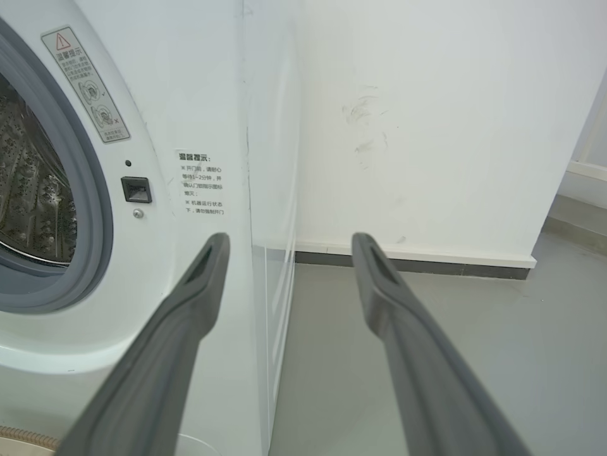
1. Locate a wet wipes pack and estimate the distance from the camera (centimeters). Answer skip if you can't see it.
skip
2. Okay, the spot at pixel (180, 380) versus the spot at pixel (449, 289): which one's closer to the camera?
the spot at pixel (180, 380)
3. Would you say the scuffed white wall seen at (421, 126) lies more than 130 cm from where the camera is? Answer skip if you can't see it.
no
4. Need the closer of the spot at pixel (252, 259) and the spot at pixel (556, 188) to the camera.
the spot at pixel (252, 259)
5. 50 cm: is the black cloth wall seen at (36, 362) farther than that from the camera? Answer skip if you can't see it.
skip
